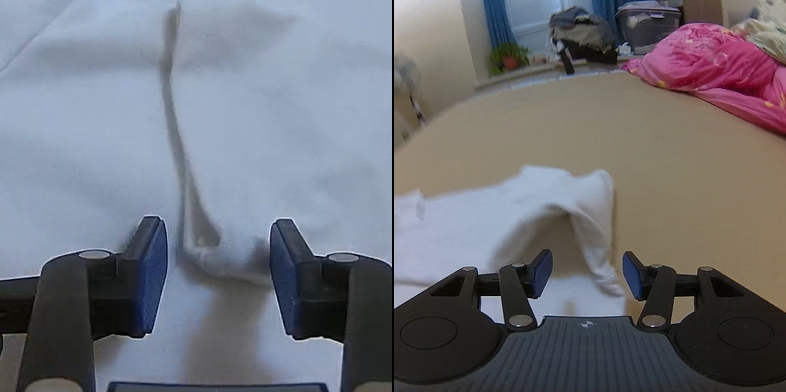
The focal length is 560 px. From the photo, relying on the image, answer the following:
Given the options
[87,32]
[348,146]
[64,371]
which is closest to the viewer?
[64,371]

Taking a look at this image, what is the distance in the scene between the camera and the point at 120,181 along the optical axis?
16.1 cm

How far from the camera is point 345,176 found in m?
0.197

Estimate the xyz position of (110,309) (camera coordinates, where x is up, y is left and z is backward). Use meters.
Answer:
(-0.022, 0.016, -0.105)

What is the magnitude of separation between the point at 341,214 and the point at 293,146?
29 mm

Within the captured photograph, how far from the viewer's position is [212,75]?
0.610ft

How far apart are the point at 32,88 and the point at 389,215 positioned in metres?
0.132

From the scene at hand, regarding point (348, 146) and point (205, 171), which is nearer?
point (205, 171)

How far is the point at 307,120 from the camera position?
0.198 metres

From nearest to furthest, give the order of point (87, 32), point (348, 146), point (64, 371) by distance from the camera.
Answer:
point (64, 371) → point (87, 32) → point (348, 146)

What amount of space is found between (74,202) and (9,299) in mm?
59

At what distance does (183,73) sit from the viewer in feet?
0.593

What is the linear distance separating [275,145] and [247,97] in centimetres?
1.9

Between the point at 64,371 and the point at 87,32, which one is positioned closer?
the point at 64,371

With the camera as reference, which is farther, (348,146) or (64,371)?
(348,146)

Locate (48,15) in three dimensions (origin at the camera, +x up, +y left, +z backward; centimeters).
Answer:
(5.7, 4.8, -16.9)

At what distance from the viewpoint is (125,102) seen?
171 mm

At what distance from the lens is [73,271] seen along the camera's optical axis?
0.102 m

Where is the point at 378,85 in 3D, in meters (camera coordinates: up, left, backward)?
(0.045, -0.077, -0.222)

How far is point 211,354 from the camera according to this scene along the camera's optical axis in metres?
0.159

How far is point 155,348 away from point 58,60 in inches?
3.57

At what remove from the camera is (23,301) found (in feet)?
0.321

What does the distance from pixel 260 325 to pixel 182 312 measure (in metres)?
0.026
